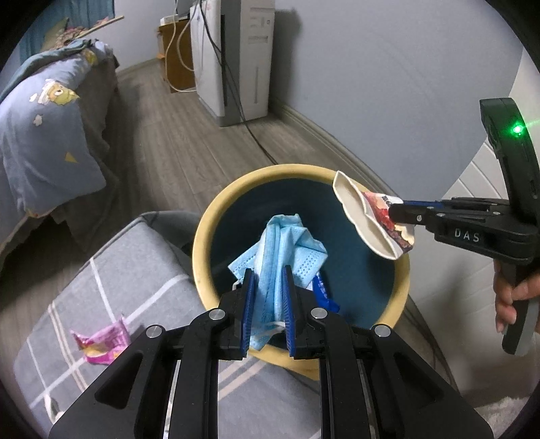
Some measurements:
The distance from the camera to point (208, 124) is 32.2 inches.
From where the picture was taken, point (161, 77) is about 51.9 inches away.
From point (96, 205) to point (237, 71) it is 26.6 inches.
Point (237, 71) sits 24.4 inches from the camera.
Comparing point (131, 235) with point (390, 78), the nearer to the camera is point (131, 235).
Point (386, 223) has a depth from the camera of 6.7 inches.
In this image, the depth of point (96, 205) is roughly 18.7 inches.
